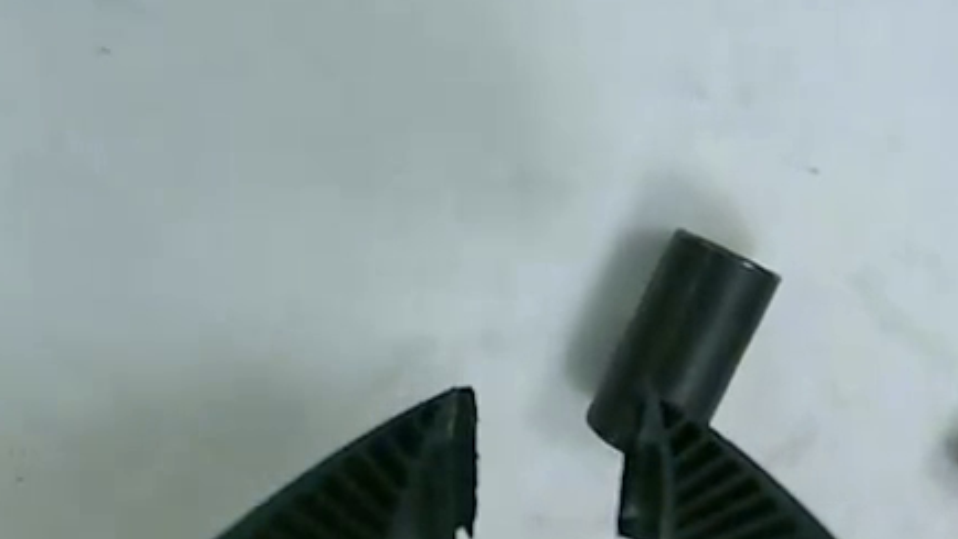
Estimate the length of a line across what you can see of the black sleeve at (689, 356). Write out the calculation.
Actual span ≈ 1.8 cm
Edges: (628, 325), (730, 377)
Apparent span = √((730 − 628)² + (377 − 325)²) = 114 px
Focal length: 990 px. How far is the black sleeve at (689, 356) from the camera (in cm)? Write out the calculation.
Distance = focal length × actual span / apparent span = 990 × 1.8 / 114 = 15.6 cm
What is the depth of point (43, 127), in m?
0.163
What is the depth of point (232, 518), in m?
0.169
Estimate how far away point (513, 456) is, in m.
0.165
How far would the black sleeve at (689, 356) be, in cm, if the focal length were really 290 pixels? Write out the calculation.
Distance = focal length × actual span / apparent span = 290 × 1.8 / 114 = 4.6 cm
